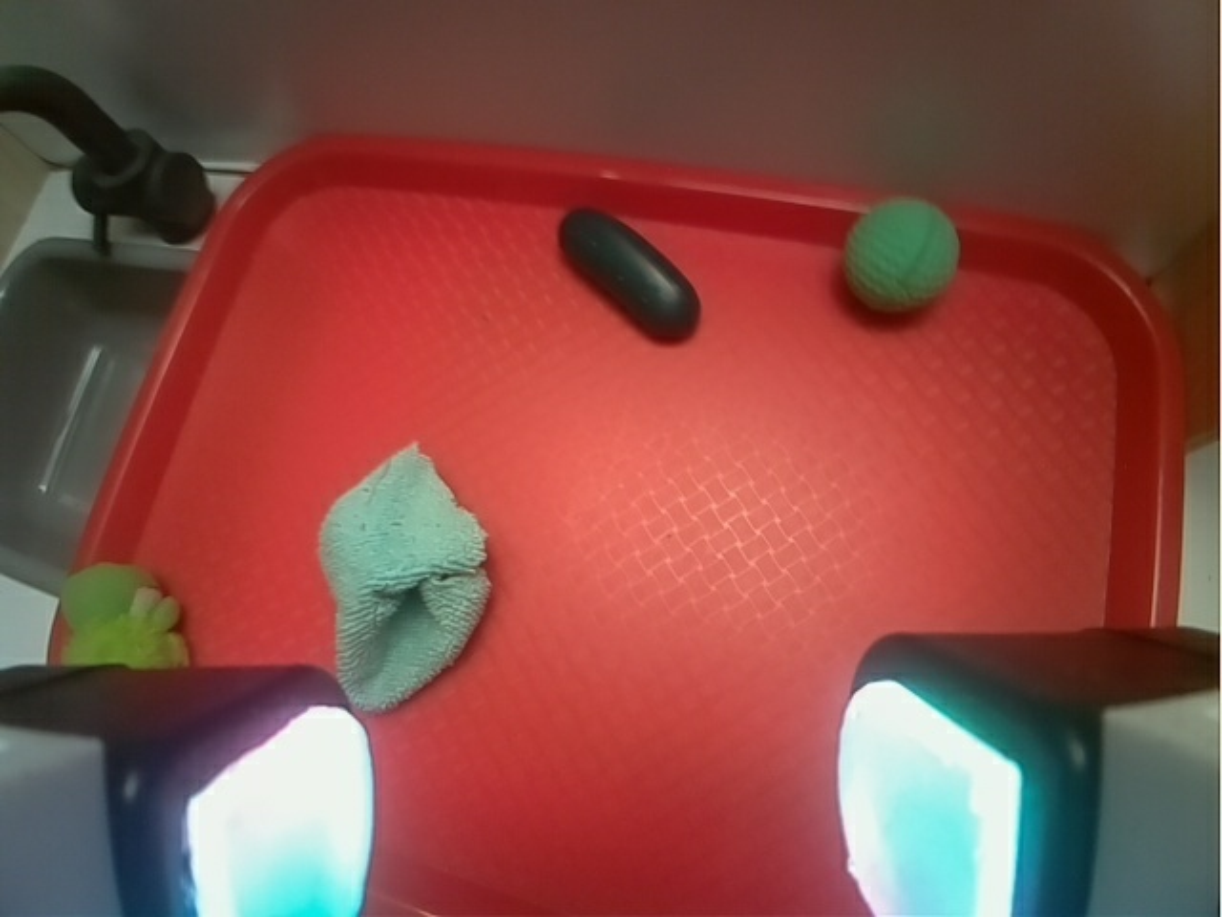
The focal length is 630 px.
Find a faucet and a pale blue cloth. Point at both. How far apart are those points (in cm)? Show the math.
Faucet: at (125, 176), depth: about 28.3 cm
Pale blue cloth: at (401, 549), depth: about 20.1 cm
Difference across the image: about 23.2 cm
Depth difference = 28.3 - 20.1 = 8.2 cm
Straight-line distance = sqrt(difference across the image^2 + depth difference^2) = sqrt(23.2^2 + 8.2^2) = 24.6 cm
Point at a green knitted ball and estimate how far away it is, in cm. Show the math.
Location: (902, 249)
Opposite edges: (844, 255), (957, 255)
Size in the image = 957 - 844 = 113 px
Physical size: about 3.8 cm
Distance from the camera = focal length * physical size / size in the image = 630 * 3.8 / 113 = 21.2 cm
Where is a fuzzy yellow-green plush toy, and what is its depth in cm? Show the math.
Location: (121, 616)
Opposite edges: (65, 616), (178, 616)
Size in the image = 178 - 65 = 113 px
Physical size: about 4.2 cm
Distance from the camera = focal length * physical size / size in the image = 630 * 4.2 / 113 = 23.4 cm
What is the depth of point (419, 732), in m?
0.228
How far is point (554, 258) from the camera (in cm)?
27.3
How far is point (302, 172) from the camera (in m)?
0.299
